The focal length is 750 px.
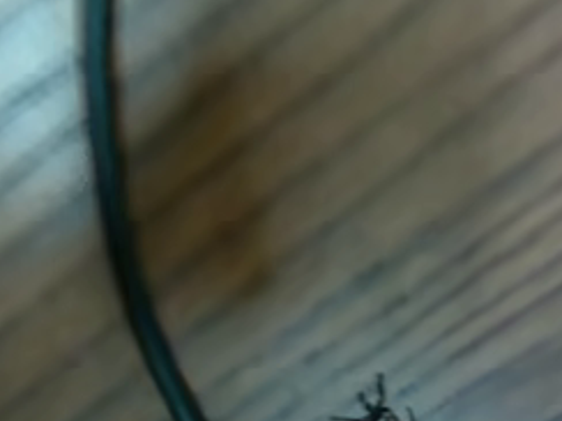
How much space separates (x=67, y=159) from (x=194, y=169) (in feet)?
0.07

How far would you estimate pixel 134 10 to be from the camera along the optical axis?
11.7 cm

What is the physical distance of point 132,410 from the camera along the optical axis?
130mm

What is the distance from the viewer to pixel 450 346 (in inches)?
5.35

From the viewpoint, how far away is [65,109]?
0.12 m

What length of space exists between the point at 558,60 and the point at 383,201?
0.115ft

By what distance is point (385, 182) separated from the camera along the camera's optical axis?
5.08 inches

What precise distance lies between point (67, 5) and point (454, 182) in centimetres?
7.0

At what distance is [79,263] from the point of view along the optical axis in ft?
0.41

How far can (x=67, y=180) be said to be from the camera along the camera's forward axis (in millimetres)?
121

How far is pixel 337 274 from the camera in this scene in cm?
13.1

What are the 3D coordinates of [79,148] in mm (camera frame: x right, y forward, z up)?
(-33, 120, 10)

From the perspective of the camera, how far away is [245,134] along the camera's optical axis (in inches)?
4.88

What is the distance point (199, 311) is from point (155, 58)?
0.142 ft

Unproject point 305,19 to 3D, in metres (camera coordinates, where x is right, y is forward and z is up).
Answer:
(0.003, 0.122, 0.031)

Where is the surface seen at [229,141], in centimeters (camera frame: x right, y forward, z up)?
(-0.9, 12.4, 1.1)

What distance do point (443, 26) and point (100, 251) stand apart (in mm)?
66

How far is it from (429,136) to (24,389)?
0.266 ft
